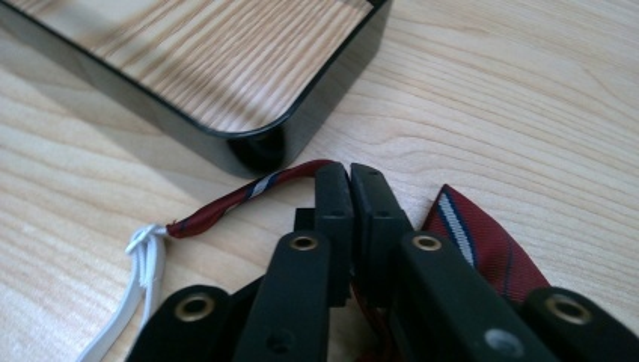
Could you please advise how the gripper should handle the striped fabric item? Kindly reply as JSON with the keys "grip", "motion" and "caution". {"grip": "Pinch the fabric gently but firmly between the jaws", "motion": "Lift slowly so that the loose ends can follow", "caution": "Avoid snagging or stretching the attached strap"}
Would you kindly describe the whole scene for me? A black gripper reaches in from the bottom of the view, with its jaws at a dark red striped fabric item, which looks like a tie, with a white strap at one end. At the upper left is a black-sided tray or box with a wood-grain surface inside. Everything rests on a pale wood-grain surface.
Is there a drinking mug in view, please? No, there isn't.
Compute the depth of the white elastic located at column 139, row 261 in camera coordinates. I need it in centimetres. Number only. 10.3
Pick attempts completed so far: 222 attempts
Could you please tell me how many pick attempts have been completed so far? 222 attempts
